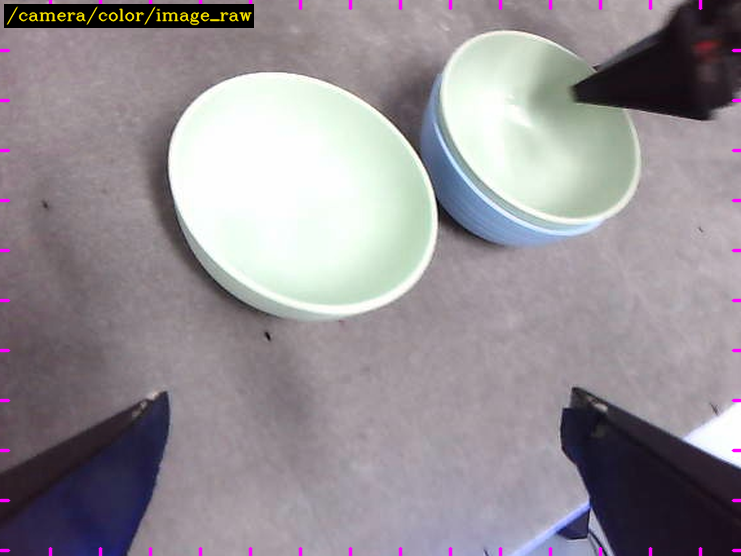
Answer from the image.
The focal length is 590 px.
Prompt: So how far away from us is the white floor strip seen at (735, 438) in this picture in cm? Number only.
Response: 44.0

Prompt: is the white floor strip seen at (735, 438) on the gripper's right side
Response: Yep

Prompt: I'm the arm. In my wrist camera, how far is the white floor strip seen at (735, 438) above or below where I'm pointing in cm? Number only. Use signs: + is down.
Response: 18.6

